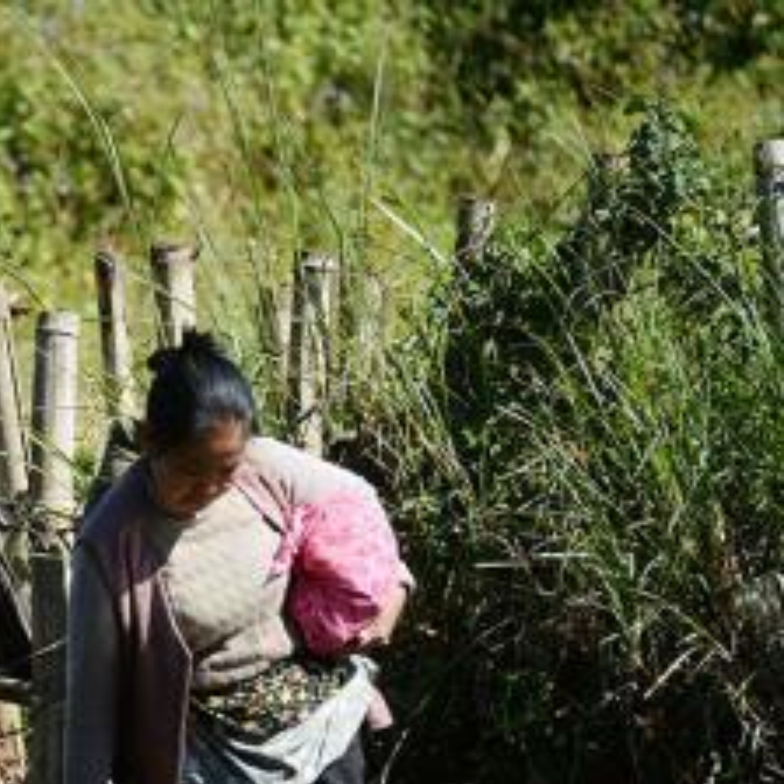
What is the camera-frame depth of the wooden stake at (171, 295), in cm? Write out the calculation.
Opposite edges: (169, 242), (179, 343)
Actual size parallel to the image plane ≈ 21.7 cm
Size in the image = √((179 − 169)² + (343 − 242)²) = 101 px
Focal length ≈ 6210 px
Depth = focal length × actual size / size in the image = 6210 × 21.7 / 101 = 1334.2 cm
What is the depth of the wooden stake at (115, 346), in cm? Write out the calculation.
Opposite edges: (107, 248), (121, 423)
Actual size parallel to the image plane ≈ 38.0 cm
Size in the image = √((121 − 107)² + (423 − 248)²) = 176 px
Depth = focal length × actual size / size in the image = 6210 × 38.0 / 176 = 1340.8 cm
